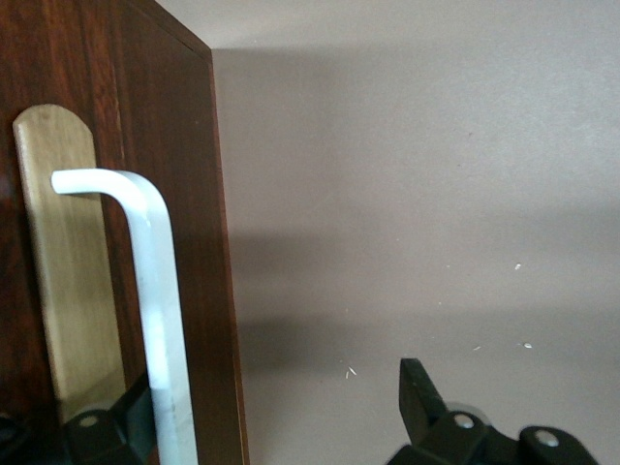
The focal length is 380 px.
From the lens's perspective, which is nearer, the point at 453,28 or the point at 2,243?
the point at 2,243

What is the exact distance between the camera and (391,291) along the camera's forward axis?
0.855 feet

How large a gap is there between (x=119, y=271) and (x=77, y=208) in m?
0.033

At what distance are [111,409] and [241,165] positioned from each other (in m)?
0.186

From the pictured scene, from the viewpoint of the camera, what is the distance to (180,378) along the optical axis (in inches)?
4.96

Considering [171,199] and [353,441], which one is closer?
[171,199]

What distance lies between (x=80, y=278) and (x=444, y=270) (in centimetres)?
21.0

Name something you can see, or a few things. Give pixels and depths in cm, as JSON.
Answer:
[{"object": "pale wooden plate", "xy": [57, 270], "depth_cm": 11.9}, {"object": "white bar handle", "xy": [155, 291], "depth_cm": 11.7}]

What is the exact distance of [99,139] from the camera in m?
0.146

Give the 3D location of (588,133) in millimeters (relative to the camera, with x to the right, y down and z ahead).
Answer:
(169, -63, 228)

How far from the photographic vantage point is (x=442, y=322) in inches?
10.12

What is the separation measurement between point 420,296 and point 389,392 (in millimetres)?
75

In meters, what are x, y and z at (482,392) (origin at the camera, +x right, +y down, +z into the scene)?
(0.118, 0.108, 0.258)

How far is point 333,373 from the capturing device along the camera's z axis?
27.5cm

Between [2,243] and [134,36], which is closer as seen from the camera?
[2,243]

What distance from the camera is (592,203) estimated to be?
0.232 m

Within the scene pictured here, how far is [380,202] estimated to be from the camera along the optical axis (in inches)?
10.02

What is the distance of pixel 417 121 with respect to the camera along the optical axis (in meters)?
0.244
